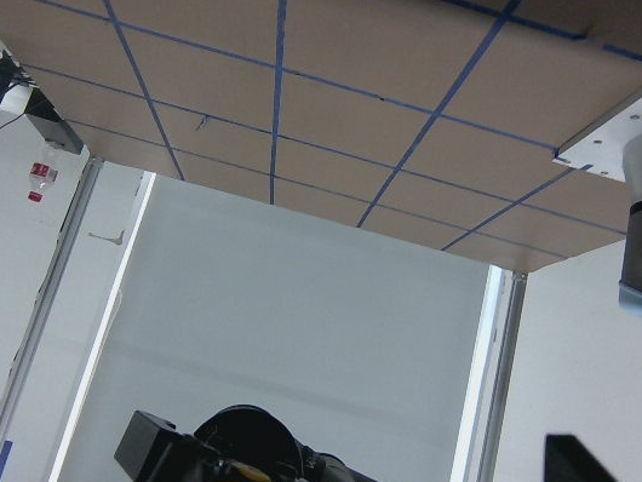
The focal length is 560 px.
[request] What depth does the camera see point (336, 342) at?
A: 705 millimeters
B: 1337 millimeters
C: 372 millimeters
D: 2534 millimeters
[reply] D
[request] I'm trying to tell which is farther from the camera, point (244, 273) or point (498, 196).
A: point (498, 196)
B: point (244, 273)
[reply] B
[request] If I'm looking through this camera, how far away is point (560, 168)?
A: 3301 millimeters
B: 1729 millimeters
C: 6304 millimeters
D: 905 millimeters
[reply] D
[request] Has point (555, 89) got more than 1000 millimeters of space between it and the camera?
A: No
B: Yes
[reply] A
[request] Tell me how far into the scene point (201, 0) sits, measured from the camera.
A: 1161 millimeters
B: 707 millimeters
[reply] B
